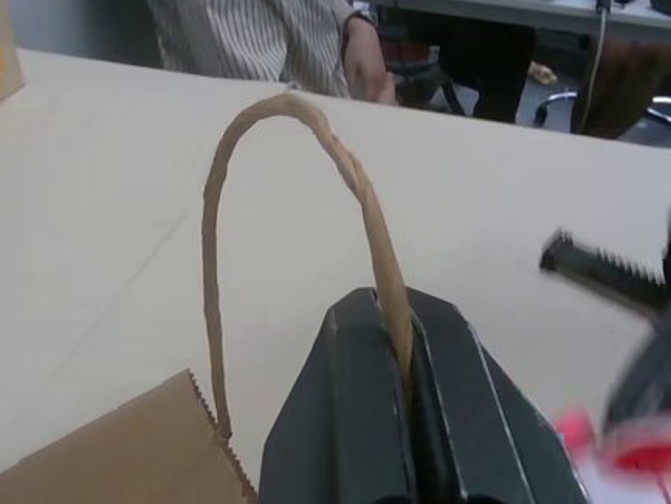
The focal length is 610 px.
How much depth separates the spot at pixel <447, 447> from the spot at pixel <326, 28>?
A. 101.7 centimetres
B. 165.5 centimetres
A
How much depth separates the spot at pixel <518, 427> from the spot at pixel <222, 48>?
A. 92.6 centimetres
B. 44.7 centimetres
A
How much depth separates the spot at pixel <134, 258> from the spot at pixel <371, 75>?
A. 168.1 centimetres
B. 108.0 centimetres
C. 69.3 centimetres
D. 44.5 centimetres
C
Is the spot at pixel <169, 5> more distant from the camera than 49 centimetres?
A. No
B. Yes
B
Estimate the true distance between the spot at pixel <169, 5> and the spot at pixel <518, 427>.
A. 223.0 centimetres
B. 111.0 centimetres
B
Calculate the distance from the spot at pixel <134, 258> to the spot at pixel <222, 48>.
A. 33.5 centimetres
B. 64.1 centimetres
B
